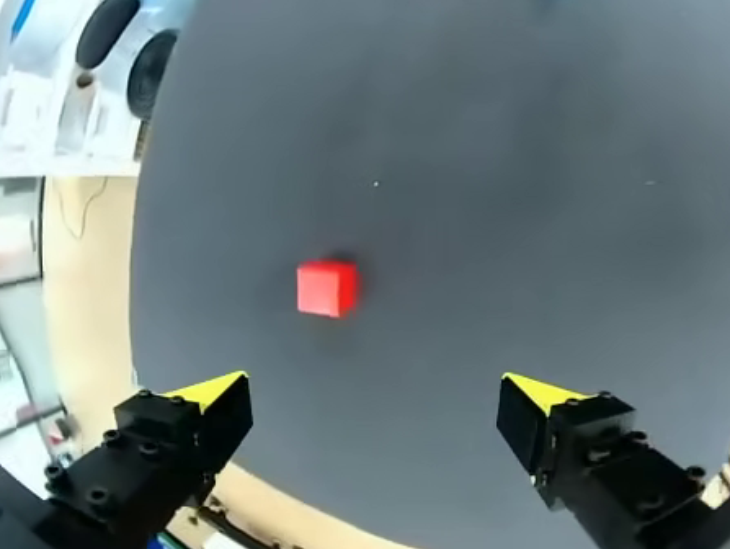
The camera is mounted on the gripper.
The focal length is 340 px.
[request] depth from camera for the point at [206, 388]
[reply] Roughly 3.6 inches
[request] how far away is the point at [293, 520] from the camera in this shot
[reply] Roughly 48.3 inches
[request] How distant is the point at [211, 412] from the point at [160, 321]?
[reply] Roughly 11.7 inches
[request] What is the depth value of the point at [160, 321]?
[reply] Roughly 12.7 inches
[request] distance camera the point at [621, 209]
[reply] Roughly 6.8 inches
[request] depth of the point at [492, 175]
[reply] Roughly 7.8 inches
[request] Camera distance of the point at [211, 412]?
[reply] Roughly 3.2 inches
